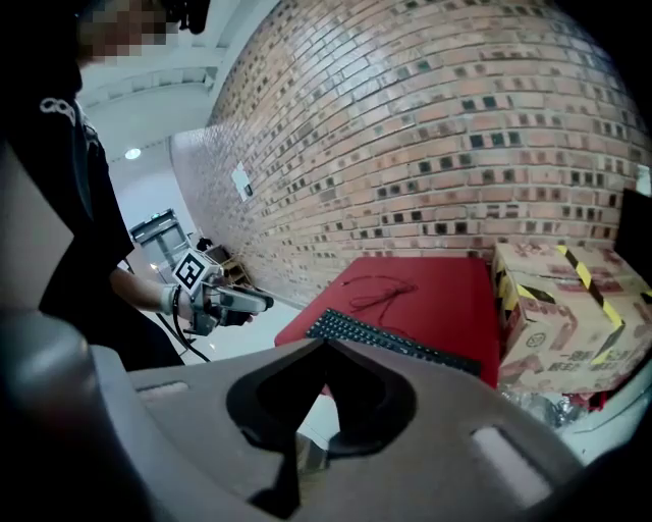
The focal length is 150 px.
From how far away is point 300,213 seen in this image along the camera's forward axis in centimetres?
100.0

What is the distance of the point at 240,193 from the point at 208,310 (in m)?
1.494

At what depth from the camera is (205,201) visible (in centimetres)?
235.4

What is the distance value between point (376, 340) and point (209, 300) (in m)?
0.374

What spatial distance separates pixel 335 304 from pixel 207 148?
2331 mm

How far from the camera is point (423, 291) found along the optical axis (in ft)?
1.516

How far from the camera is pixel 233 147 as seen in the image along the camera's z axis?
1.065 meters

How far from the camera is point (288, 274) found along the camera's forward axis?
157.0 cm

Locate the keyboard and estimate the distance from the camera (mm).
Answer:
(392, 344), 320 mm

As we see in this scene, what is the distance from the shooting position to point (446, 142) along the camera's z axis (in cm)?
36.9

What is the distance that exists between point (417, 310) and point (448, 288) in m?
0.146

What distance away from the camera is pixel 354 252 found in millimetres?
887

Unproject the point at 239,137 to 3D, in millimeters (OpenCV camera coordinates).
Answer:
(-709, -999, 955)

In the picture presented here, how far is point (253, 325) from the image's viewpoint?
185.8 centimetres

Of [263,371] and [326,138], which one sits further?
[326,138]

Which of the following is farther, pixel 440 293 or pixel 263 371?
pixel 440 293

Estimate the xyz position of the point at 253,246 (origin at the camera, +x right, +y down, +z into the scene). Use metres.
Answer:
(-0.922, -0.176, 1.805)

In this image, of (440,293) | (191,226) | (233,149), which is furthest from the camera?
(191,226)
